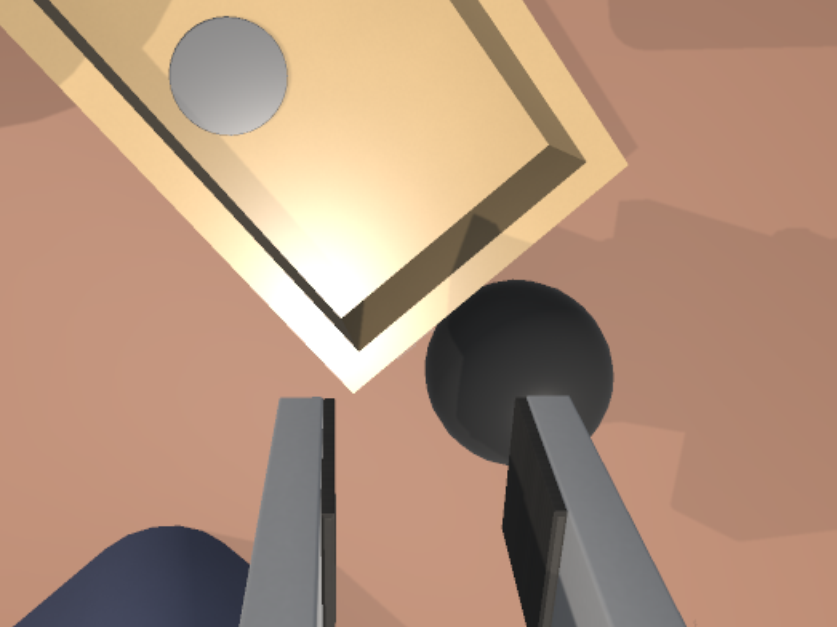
Question: How far forward until the jaws are level with the coin located at (228, 75)?
[a] 15.3cm [b] 9.0cm [c] 5.2cm [d] 26.3cm
Answer: b

Question: Tell me the sideways offset of the tray located at (356, 7) relative to the end effector.
Answer: Left by 0.6cm

Question: Q: how far are the fingertips from the ball located at (514, 360)?
[a] 4.8cm [b] 3.1cm [c] 11.5cm [d] 7.4cm
Answer: d

Question: What lateral correction lines the TCP up with the coin located at (228, 75)?
[a] left by 3.3cm [b] right by 3.3cm
Answer: a

Question: camera image wise should i go up or down to be aiming at the tray located at (356, 7)
[a] down [b] up
Answer: b

Question: What advance is still needed to bring the fingertips level with the point at (458, 421)?
[a] 3.8cm [b] 6.6cm [c] 11.3cm
Answer: b

